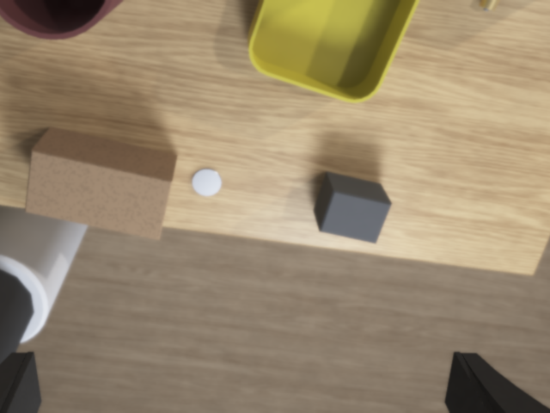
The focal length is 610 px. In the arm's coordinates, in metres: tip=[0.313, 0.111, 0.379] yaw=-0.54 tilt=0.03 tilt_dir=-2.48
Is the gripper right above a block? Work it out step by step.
Block: at (351, 207)
Where the gripper would land: (232, 77)
Gap right in the image ≈ 0.083 m
Gap up in the image ≈ -0.083 m
Image right, in the arm's axes = (cos(yaw), sin(yaw)) = (cos(-0.54), sin(-0.54)) = (0.858, -0.514)
Image up, in the arm's axes = (-sin(yaw), cos(yaw)) = (0.514, 0.858)
Move = gap right · image right + gap up · image up = 0.083 · (0.858, -0.514) + (-0.083) · (0.514, 0.858) = (0.029, -0.114) m
Goal = tip + move = (0.313, 0.111) + (0.029, -0.114) = (0.342, -0.003) m
Length of the move = √(0.029² + (-0.114)²) = 0.118 m
Lined up (within 0.02 m)? 0.118 ≥ 0.02, so no
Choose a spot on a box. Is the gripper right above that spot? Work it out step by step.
Box: at (100, 182)
Where the gripper would land: (232, 77)
Gap right in the image ≈ -0.088 m
Gap up in the image ≈ -0.059 m
Image right, in the arm's axes = (cos(yaw), sin(yaw)) = (cos(-0.54), sin(-0.54)) = (0.858, -0.514)
Image up, in the arm's axes = (-sin(yaw), cos(yaw)) = (0.514, 0.858)
Move = gap right · image right + gap up · image up = -0.088 · (0.858, -0.514) + (-0.059) · (0.514, 0.858) = (-0.106, -0.005) m
Goal = tip + move = (0.313, 0.111) + (-0.106, -0.005) = (0.207, 0.106) m
Length of the move = √((-0.106)² + (-0.005)²) = 0.106 m
Lined up (within 0.02 m)? 0.106 ≥ 0.02, so no
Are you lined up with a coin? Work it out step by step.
Coin: at (206, 181)
Where the gripper would land: (232, 77)
Gap right in the image ≈ -0.020 m
Gap up in the image ≈ -0.078 m
Image right, in the arm's axes = (cos(yaw), sin(yaw)) = (cos(-0.54), sin(-0.54)) = (0.858, -0.514)
Image up, in the arm's axes = (-sin(yaw), cos(yaw)) = (0.514, 0.858)
Move = gap right · image right + gap up · image up = -0.020 · (0.858, -0.514) + (-0.078) · (0.514, 0.858) = (-0.057, -0.057) m
Goal = tip + move = (0.313, 0.111) + (-0.057, -0.057) = (0.256, 0.054) m
Length of the move = √((-0.057)² + (-0.057)²) = 0.081 m
Lined up (within 0.02 m)? 0.081 ≥ 0.02, so no
